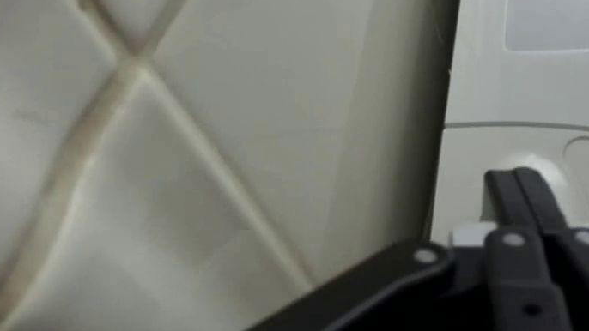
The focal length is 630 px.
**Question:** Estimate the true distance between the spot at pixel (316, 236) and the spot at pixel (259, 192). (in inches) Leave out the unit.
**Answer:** 1.2

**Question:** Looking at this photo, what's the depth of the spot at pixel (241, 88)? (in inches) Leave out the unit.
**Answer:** 5.4

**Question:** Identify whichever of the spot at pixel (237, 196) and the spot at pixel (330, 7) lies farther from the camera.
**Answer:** spot at pixel (330, 7)

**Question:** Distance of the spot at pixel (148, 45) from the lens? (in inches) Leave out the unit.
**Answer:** 4.4

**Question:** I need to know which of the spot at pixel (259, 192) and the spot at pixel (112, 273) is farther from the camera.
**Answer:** spot at pixel (259, 192)

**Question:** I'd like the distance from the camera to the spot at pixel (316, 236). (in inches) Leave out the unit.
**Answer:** 6.6

